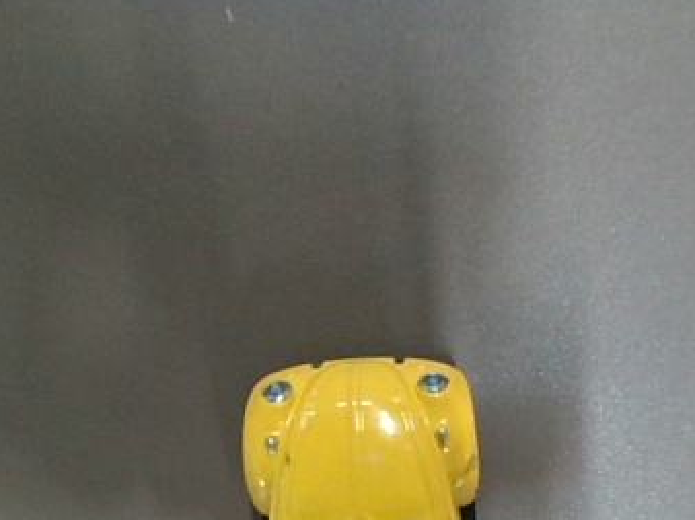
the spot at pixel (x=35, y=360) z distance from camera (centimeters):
17.6
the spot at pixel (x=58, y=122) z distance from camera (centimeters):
17.6
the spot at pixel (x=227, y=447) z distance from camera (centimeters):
17.3
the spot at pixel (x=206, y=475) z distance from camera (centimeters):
17.3
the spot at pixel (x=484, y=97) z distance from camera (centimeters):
16.8
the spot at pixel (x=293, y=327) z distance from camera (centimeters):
17.1
